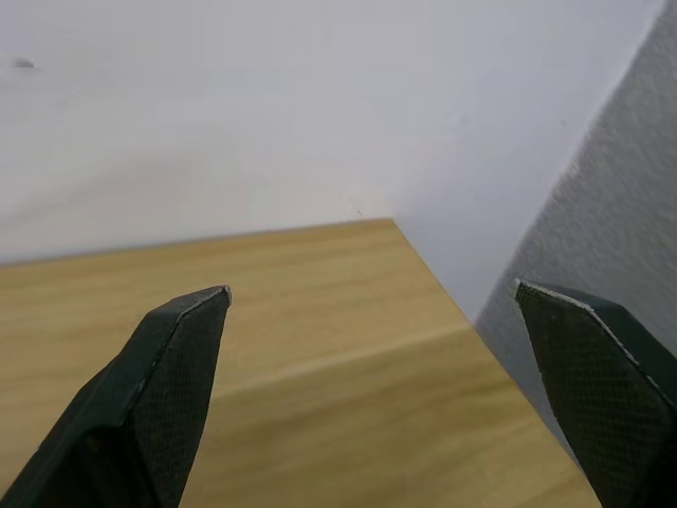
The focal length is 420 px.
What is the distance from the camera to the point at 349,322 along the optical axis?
0.756 feet

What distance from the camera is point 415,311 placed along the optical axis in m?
0.247

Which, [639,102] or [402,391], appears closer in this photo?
[402,391]

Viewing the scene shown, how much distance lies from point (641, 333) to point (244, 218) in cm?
21.6

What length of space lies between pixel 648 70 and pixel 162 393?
35.5 cm

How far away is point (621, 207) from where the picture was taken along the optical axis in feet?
1.023

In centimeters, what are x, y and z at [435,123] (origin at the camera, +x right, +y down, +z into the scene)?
(6.1, -8.2, 25.7)

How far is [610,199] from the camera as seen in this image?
318 millimetres

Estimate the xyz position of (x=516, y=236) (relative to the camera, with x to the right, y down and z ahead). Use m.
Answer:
(0.166, -0.017, 0.379)

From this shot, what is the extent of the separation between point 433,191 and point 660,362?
0.242 metres

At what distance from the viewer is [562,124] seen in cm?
30.2

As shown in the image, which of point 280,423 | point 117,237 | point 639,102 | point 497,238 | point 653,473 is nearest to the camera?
point 653,473

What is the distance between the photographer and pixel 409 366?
21.7cm

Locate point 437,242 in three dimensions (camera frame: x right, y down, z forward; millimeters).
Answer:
(82, -9, 339)

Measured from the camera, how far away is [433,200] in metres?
0.304

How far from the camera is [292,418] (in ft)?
0.604

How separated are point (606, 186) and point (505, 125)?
0.359 feet

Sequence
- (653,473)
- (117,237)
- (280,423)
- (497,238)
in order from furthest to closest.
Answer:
1. (497,238)
2. (117,237)
3. (280,423)
4. (653,473)

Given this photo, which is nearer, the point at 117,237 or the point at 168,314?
the point at 168,314

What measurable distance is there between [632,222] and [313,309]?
0.254 meters

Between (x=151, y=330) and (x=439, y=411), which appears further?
(x=439, y=411)

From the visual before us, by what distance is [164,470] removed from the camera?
66mm

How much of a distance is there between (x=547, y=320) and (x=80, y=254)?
233 millimetres
